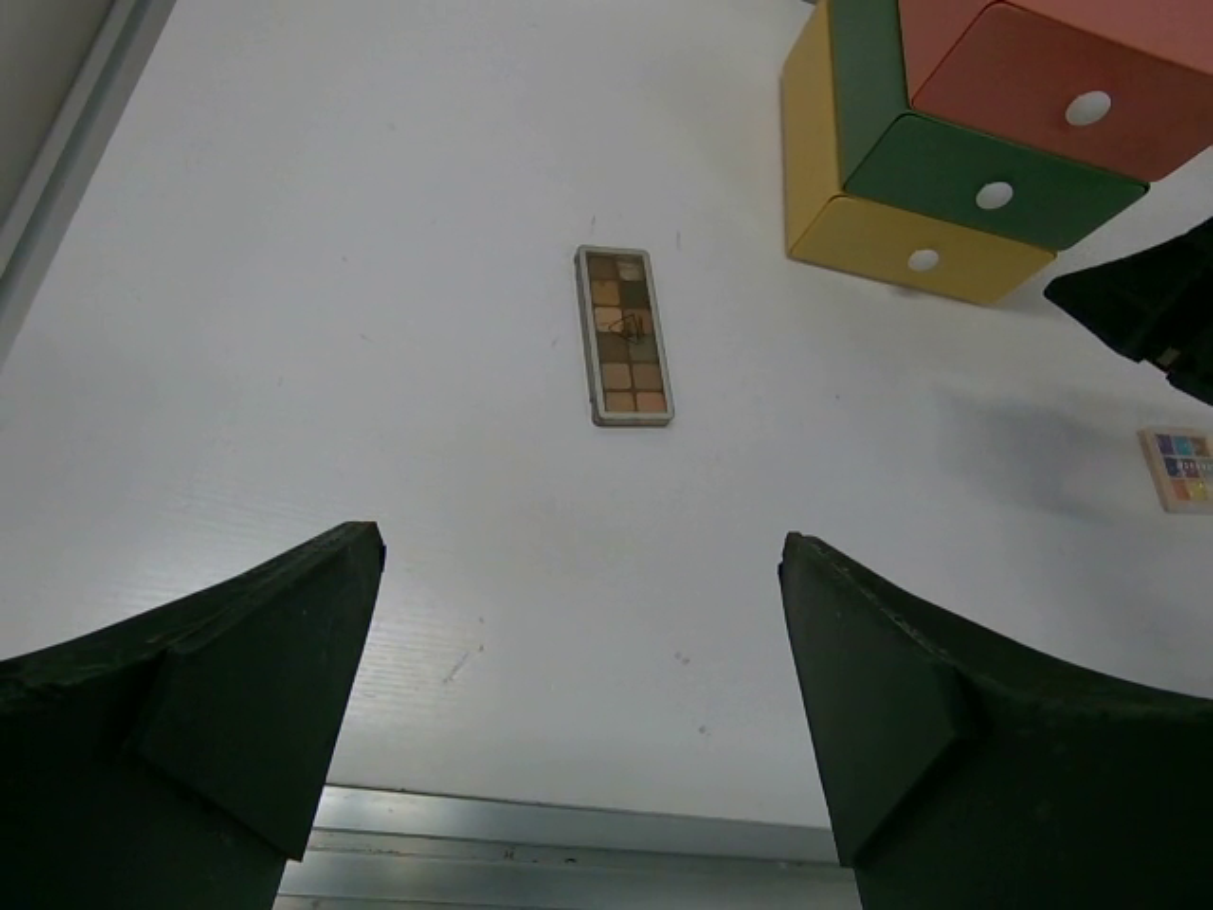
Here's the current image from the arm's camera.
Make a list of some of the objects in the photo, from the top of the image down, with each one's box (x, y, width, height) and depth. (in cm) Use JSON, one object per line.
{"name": "colorful drawer box", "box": [783, 0, 271, 303], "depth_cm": 52.5}
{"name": "colorful drawer box", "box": [900, 0, 313, 180], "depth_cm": 40.3}
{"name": "colorful drawer box", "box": [830, 0, 317, 250], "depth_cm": 46.2}
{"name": "colorful eyeshadow palette", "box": [576, 246, 99, 181], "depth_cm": 48.0}
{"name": "colorful eyeshadow palette", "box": [1139, 428, 74, 86], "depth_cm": 60.1}

